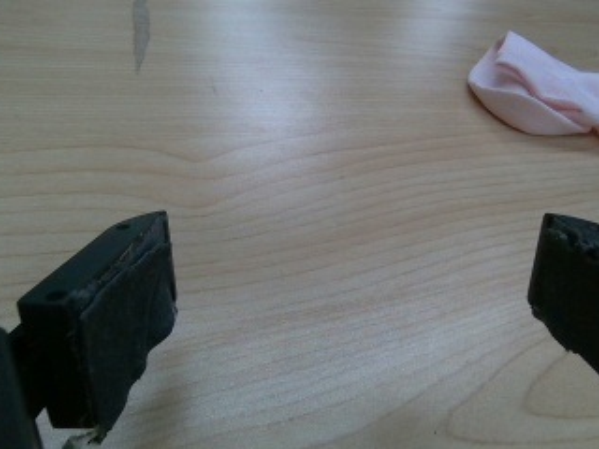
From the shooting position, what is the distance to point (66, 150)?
0.514ft

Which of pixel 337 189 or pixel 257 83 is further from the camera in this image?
pixel 257 83

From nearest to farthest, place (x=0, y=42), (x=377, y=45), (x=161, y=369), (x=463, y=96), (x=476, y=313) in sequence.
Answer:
(x=161, y=369), (x=476, y=313), (x=0, y=42), (x=463, y=96), (x=377, y=45)

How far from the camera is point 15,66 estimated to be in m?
0.18

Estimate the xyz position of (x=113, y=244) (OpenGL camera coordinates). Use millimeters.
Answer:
(-35, -4, -76)

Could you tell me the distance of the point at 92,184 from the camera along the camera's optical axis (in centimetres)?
14.8

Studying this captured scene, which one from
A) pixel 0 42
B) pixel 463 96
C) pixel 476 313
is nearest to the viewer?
pixel 476 313

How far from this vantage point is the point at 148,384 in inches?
4.24

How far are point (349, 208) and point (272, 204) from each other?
3.0cm

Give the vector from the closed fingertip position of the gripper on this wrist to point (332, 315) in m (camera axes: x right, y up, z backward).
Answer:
(-0.002, -0.021, -0.016)

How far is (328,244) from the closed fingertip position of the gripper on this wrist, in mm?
35

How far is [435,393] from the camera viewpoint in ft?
0.39

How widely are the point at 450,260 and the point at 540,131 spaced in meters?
0.12

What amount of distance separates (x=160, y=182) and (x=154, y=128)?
0.108 feet

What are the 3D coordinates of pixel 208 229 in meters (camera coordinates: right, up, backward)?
(-0.032, -0.002, -0.143)

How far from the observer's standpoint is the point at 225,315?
0.12 metres

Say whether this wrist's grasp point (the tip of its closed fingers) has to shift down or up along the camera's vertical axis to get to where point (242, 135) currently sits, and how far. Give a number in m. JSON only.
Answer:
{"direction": "up", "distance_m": 0.047}

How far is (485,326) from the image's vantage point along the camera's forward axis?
135 millimetres

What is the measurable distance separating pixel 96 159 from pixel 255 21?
14.9cm

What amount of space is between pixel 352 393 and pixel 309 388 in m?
0.01

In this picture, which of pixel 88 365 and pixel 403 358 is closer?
pixel 88 365

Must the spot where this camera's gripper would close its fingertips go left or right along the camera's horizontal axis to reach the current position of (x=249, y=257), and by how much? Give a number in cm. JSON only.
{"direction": "left", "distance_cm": 3.0}

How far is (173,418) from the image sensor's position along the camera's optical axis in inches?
4.07

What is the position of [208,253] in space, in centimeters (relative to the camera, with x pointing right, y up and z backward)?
(-3.0, -1.0, -13.7)

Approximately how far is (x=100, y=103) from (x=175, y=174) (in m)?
0.06

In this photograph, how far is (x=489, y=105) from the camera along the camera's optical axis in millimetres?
226

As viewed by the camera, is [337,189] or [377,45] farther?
[377,45]
